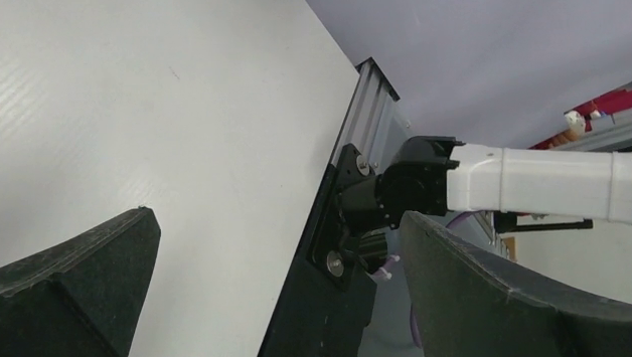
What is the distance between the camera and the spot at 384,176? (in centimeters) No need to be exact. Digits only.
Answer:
49
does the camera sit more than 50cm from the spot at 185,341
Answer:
no
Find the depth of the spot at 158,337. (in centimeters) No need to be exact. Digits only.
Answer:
32
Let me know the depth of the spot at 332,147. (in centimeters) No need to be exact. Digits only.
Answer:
58
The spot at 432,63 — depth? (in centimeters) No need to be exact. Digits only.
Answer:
75
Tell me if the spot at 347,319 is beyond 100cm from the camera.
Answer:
no
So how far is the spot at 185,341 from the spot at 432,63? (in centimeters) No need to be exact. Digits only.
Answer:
61
